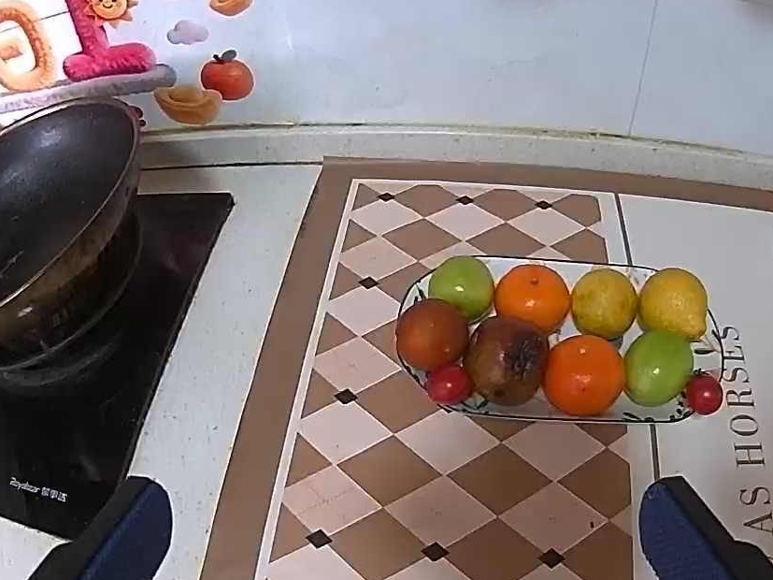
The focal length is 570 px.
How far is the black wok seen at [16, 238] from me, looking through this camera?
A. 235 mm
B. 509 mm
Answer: B
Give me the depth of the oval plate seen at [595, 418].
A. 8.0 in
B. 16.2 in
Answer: B
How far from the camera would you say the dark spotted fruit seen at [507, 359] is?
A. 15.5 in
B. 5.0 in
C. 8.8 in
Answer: A
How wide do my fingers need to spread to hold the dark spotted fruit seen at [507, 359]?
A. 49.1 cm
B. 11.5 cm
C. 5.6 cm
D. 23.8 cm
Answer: C
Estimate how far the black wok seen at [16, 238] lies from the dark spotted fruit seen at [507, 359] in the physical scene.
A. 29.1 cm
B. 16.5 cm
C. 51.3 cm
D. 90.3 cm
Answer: C
